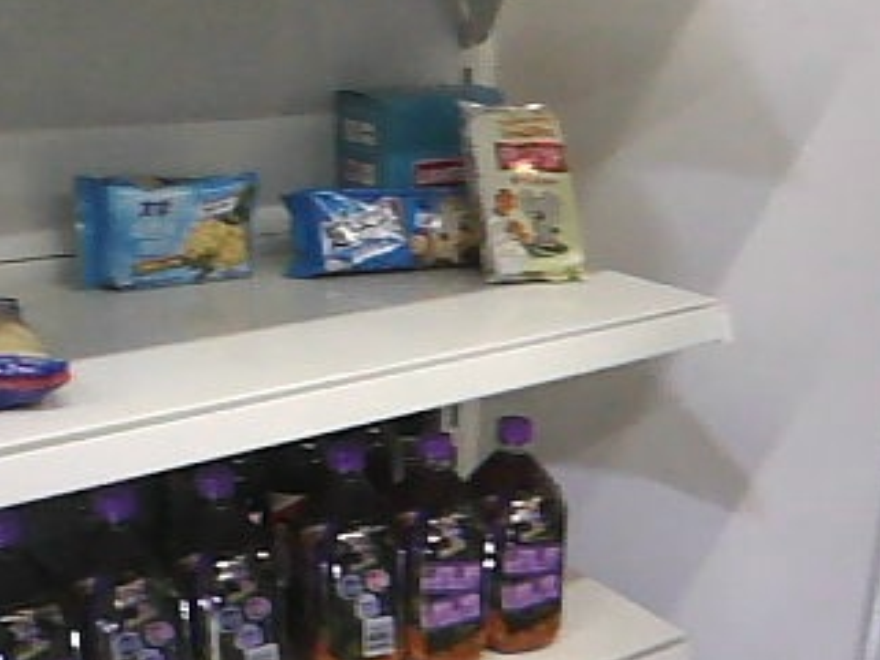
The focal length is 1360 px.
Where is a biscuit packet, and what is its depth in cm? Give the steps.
Position in the image: (519, 157)
Endpoints: (512, 104), (535, 277)
Size in the image = √((535 − 512)² + (277 − 104)²) = 175 px
Real size ≈ 14.0 cm
Depth = focal length × real size ÷ size in the image = 1360 × 14.0 ÷ 175 = 108.8 cm
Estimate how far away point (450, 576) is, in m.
1.035
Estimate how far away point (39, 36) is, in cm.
105.8
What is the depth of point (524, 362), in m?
0.962
